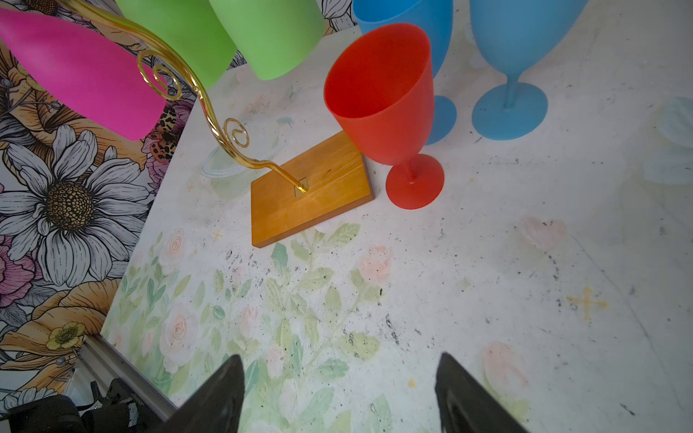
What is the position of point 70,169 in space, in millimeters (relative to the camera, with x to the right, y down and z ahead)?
(-616, -130, 555)

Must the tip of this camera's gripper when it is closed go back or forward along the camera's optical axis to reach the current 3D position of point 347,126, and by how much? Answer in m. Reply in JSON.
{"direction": "forward", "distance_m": 0.095}

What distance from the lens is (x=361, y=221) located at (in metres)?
0.34

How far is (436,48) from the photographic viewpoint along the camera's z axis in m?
0.22

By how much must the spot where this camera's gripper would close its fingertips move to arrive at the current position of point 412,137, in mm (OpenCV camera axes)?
(63, -122, 110)

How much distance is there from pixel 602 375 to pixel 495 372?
75 mm

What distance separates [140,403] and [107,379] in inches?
6.11

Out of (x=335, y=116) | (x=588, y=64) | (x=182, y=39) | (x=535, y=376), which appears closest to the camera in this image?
(x=335, y=116)

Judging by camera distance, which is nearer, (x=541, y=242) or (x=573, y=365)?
(x=573, y=365)

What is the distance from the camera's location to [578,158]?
0.25 meters

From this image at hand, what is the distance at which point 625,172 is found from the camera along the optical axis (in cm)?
22.7

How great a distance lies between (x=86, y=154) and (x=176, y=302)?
42.0 centimetres

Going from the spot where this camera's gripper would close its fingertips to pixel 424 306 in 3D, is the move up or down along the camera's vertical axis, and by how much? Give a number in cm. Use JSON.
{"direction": "down", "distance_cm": 3.1}

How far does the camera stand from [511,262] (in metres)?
0.25

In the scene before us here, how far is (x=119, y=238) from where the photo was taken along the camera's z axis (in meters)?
0.64

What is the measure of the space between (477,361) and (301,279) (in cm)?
23.1

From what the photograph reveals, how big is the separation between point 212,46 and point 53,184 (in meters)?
0.58

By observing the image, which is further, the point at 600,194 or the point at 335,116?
the point at 600,194

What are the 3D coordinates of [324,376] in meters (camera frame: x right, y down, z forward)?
(-0.019, 0.171, 0.302)

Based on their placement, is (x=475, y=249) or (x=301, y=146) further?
(x=301, y=146)

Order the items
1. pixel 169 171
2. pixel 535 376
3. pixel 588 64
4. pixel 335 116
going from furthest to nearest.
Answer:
pixel 169 171 → pixel 588 64 → pixel 535 376 → pixel 335 116

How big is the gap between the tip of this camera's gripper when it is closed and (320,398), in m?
0.25

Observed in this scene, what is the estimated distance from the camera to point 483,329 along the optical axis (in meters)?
0.24

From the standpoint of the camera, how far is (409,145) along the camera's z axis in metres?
0.21

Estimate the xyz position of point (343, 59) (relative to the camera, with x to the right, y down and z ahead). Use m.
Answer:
(0.003, -0.138, 0.210)

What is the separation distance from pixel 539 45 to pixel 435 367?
0.28 metres

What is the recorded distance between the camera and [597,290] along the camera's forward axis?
0.697ft
